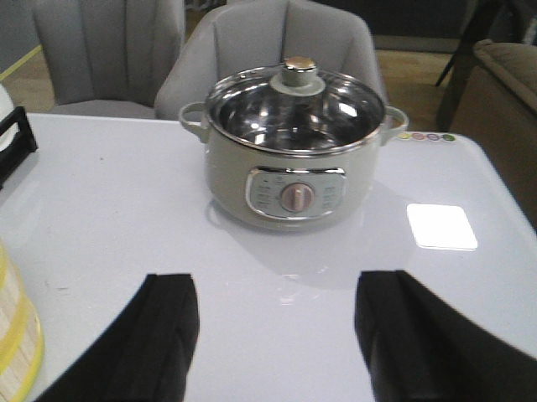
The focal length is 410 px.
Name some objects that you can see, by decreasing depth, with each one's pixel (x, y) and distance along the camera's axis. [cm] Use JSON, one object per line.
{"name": "gray chair", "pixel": [107, 58], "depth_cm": 139.8}
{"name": "brown chair", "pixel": [497, 109], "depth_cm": 135.4}
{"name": "gray chair", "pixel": [237, 36], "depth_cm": 87.6}
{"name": "black plastic part", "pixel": [23, 143], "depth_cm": 66.3}
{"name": "white square", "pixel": [440, 227], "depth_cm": 58.9}
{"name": "beige electric cooking pot", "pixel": [277, 88], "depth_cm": 52.6}
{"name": "black plastic part", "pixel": [414, 346], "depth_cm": 8.3}
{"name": "black plastic part", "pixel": [146, 355], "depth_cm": 8.0}

